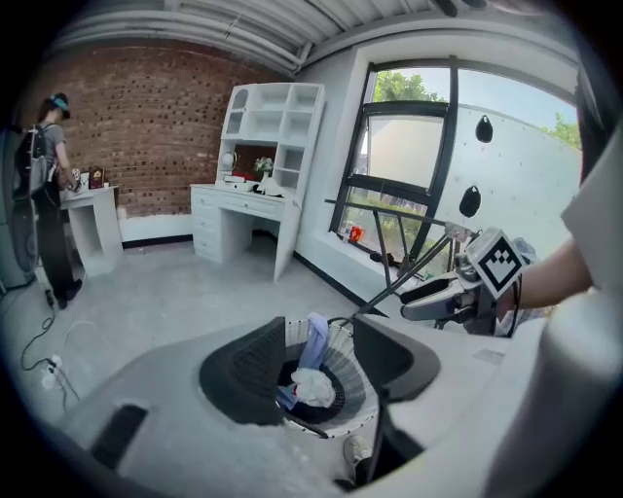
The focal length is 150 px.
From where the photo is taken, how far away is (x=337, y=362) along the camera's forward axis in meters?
0.560

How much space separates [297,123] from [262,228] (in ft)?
5.190

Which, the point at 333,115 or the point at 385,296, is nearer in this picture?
the point at 385,296

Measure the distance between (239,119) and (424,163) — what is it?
1.921m

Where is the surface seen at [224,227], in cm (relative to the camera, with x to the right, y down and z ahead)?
(-87.3, -16.3, 125.4)

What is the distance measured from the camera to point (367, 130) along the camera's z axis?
1.335 m

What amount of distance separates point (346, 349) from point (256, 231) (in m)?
2.131

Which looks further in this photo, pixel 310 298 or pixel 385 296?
pixel 310 298

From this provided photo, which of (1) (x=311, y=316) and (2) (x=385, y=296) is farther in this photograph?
(2) (x=385, y=296)

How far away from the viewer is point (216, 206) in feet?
3.713

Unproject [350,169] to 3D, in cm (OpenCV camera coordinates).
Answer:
(36.8, -80.8, 147.1)

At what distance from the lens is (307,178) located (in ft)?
4.836

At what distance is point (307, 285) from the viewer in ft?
4.564

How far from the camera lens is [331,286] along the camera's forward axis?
57.34 inches

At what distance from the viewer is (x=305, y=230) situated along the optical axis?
5.509ft

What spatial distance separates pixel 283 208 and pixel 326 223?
69.3 cm

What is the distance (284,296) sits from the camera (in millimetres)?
1184
